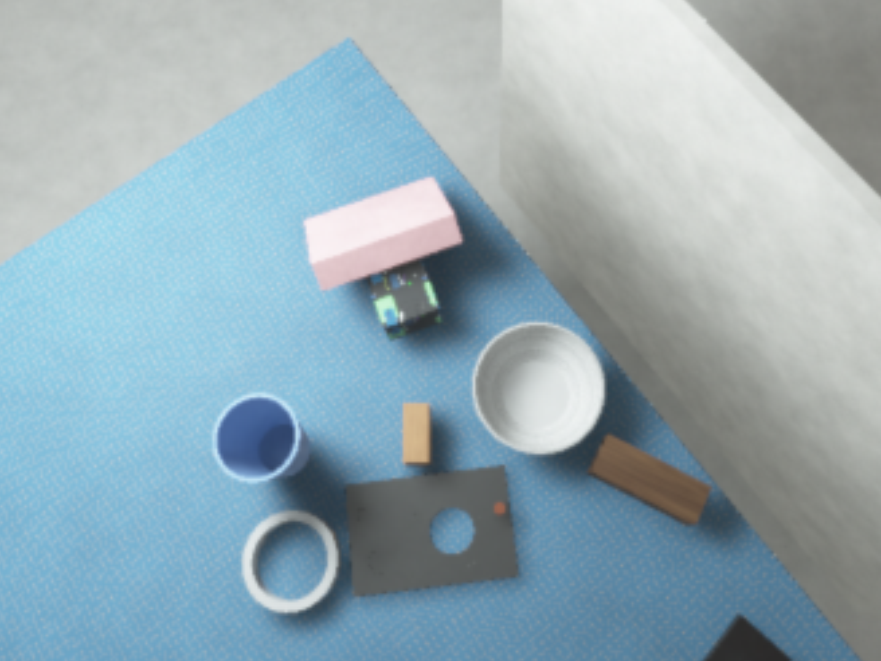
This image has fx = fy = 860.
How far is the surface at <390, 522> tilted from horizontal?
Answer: Approximately 0°.
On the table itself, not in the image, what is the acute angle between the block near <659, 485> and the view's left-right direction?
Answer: Approximately 28°.
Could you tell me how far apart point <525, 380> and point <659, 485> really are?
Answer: Approximately 17 centimetres.
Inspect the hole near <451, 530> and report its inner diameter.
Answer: Approximately 4 centimetres.
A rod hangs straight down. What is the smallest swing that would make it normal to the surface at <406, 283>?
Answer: Approximately 0°.
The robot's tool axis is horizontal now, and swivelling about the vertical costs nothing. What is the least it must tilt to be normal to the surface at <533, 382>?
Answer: Approximately 90°.
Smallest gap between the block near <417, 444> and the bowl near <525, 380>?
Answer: Approximately 5 centimetres.
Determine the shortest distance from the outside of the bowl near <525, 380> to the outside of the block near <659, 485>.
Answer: Approximately 2 centimetres.
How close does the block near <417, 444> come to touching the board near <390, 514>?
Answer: Approximately 1 centimetre.
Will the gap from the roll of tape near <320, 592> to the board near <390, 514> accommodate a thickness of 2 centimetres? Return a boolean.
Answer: False
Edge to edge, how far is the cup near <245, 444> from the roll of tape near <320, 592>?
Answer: Approximately 3 centimetres.
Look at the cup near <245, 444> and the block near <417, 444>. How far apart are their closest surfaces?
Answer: Approximately 10 centimetres.
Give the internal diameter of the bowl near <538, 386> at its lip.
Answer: Approximately 13 centimetres.
